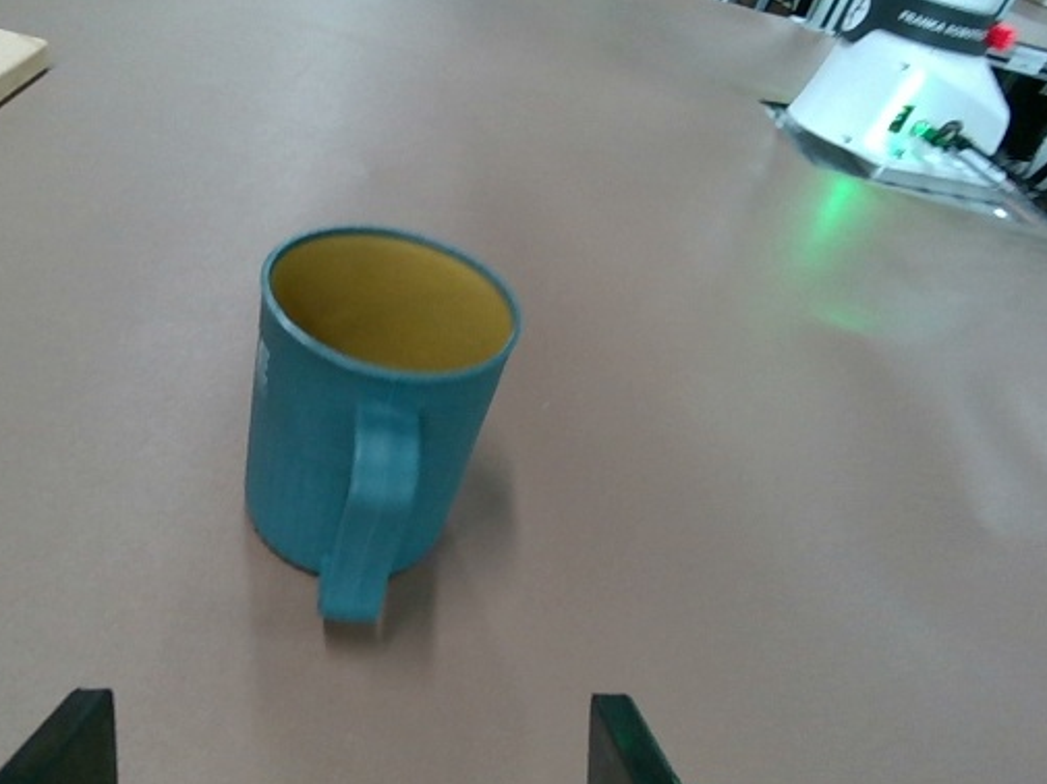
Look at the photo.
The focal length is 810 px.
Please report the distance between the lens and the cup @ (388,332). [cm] 28.7 cm
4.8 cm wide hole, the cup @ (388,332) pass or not No
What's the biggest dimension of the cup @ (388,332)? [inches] 4.6 in
